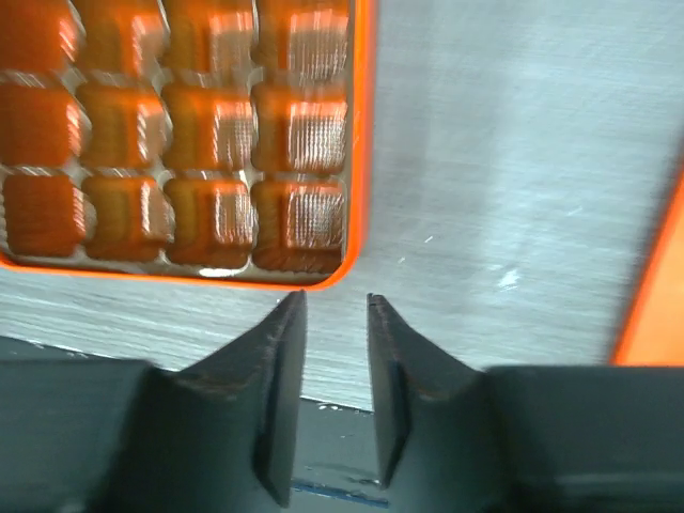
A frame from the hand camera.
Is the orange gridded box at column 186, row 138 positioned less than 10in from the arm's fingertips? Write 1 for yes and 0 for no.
1

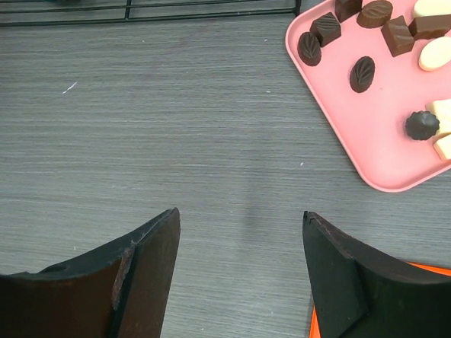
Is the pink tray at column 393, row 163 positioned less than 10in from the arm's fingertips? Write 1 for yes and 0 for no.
1

